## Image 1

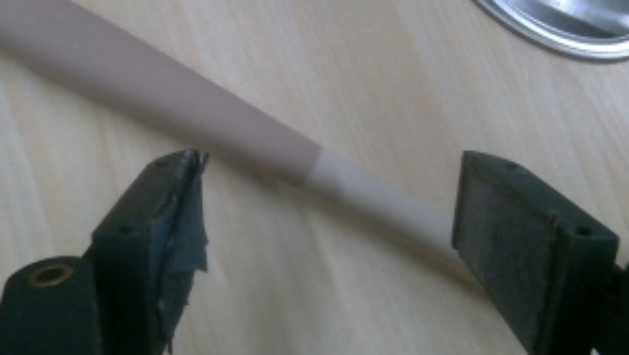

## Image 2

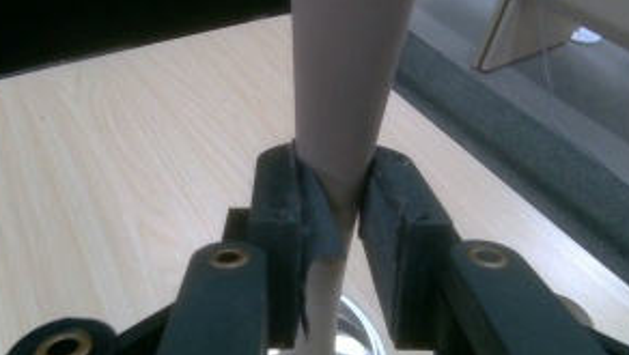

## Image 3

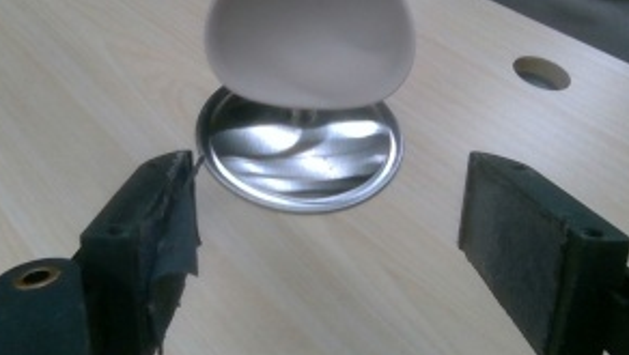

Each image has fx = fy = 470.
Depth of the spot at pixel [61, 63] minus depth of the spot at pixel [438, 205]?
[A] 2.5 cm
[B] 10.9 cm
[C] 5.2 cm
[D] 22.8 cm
[C]
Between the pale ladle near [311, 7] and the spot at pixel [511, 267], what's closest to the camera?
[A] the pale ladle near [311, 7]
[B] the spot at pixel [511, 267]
[B]
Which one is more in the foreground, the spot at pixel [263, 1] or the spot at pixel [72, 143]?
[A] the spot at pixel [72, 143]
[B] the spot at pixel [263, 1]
[B]
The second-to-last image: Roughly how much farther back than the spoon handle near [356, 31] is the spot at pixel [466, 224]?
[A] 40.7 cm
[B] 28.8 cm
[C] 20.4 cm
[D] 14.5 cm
[A]
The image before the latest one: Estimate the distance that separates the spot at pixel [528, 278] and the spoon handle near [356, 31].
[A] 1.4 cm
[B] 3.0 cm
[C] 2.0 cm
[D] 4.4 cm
[D]
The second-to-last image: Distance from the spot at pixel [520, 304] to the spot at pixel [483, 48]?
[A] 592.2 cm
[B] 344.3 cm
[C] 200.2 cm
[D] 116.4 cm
[C]
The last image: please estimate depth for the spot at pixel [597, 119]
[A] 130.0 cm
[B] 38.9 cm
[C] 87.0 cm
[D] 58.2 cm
[B]
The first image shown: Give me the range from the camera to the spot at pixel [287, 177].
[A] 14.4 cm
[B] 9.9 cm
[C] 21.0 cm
[A]
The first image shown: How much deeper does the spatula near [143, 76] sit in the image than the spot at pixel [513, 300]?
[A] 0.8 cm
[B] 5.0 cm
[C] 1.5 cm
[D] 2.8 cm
[B]
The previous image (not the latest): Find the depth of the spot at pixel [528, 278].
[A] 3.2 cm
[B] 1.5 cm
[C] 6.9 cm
[C]
